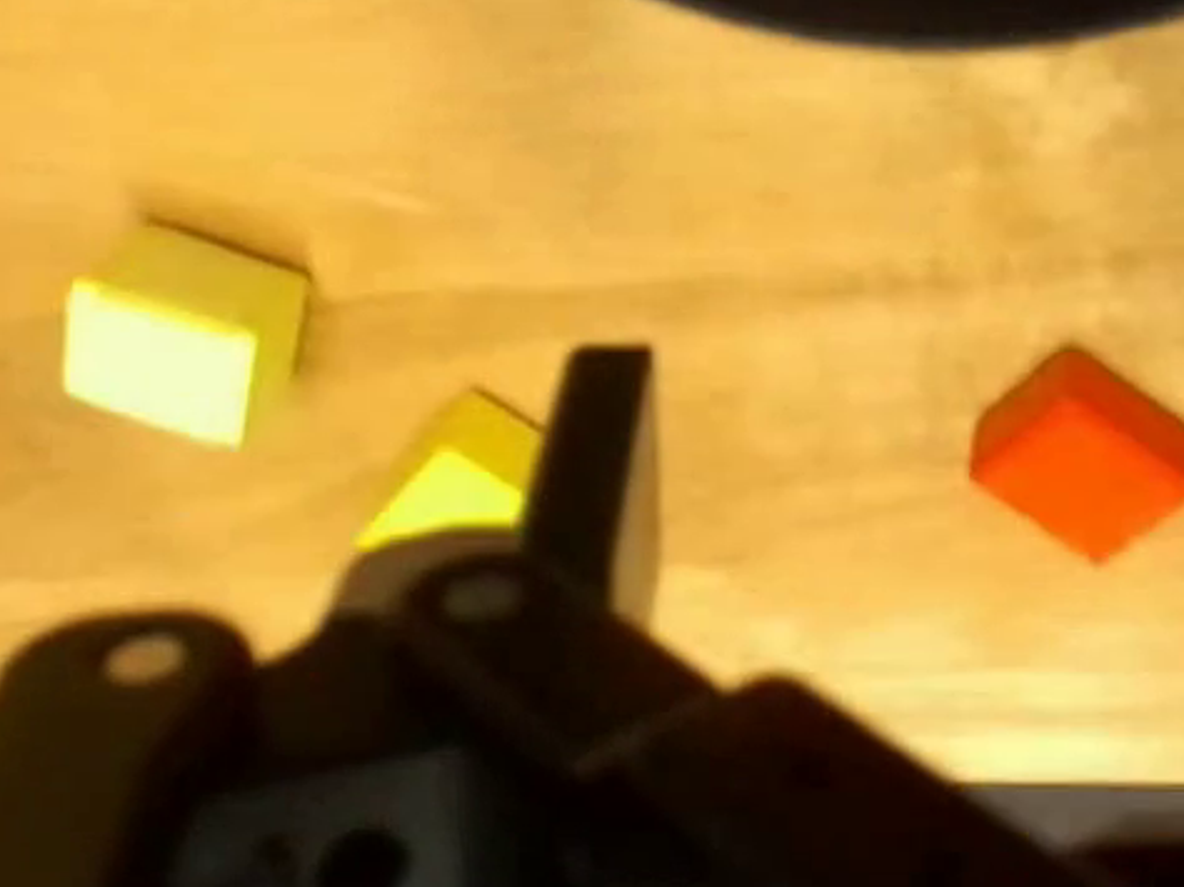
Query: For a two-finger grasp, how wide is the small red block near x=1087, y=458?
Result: Somewhere near 0.038 metres.
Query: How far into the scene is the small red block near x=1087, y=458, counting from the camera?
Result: Maybe 0.326 metres.
